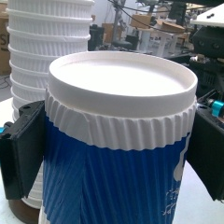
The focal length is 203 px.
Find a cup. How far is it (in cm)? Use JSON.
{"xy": [116, 140], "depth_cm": 6.6}
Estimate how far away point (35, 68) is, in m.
0.176
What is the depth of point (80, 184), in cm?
7.2
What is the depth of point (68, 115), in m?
0.069
